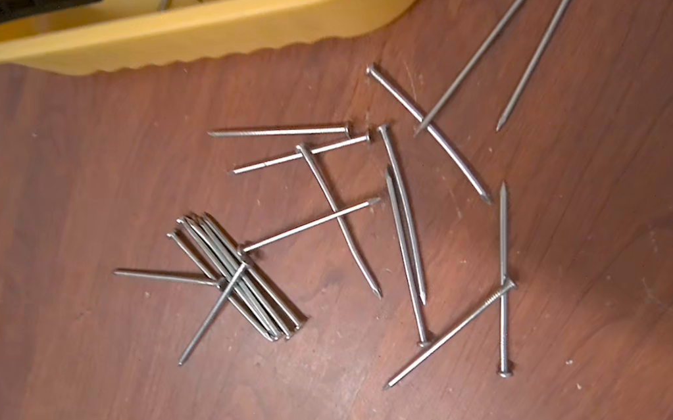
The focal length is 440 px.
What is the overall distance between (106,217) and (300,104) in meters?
0.127

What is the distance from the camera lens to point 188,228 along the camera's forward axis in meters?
0.226

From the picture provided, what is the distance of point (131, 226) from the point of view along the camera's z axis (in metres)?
0.242

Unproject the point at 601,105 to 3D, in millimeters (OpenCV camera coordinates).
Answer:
(99, -35, 172)

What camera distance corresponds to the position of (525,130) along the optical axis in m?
0.180

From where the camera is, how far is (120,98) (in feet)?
0.799

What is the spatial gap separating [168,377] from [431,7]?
0.699ft

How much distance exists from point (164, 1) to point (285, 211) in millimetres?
110

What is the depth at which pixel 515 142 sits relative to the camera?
0.181 m

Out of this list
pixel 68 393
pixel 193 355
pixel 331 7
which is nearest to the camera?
pixel 331 7

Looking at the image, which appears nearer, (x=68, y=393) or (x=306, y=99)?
(x=306, y=99)

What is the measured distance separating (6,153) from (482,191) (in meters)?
0.273

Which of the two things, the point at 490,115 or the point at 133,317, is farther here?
the point at 133,317

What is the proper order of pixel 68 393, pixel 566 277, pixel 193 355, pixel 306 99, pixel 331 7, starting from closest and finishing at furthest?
1. pixel 331 7
2. pixel 566 277
3. pixel 306 99
4. pixel 193 355
5. pixel 68 393

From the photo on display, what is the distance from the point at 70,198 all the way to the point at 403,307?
19.6 centimetres

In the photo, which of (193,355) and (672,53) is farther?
(193,355)

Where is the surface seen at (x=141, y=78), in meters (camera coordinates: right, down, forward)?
(-0.100, -0.061, 0.239)

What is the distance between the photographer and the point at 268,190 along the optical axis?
0.706 ft

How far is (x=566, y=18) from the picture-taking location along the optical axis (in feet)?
0.578

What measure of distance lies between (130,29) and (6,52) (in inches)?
2.37

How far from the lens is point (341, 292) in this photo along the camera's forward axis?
0.203 metres

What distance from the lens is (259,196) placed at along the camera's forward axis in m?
0.217

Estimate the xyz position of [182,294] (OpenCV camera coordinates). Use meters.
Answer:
(-0.082, 0.043, 0.232)
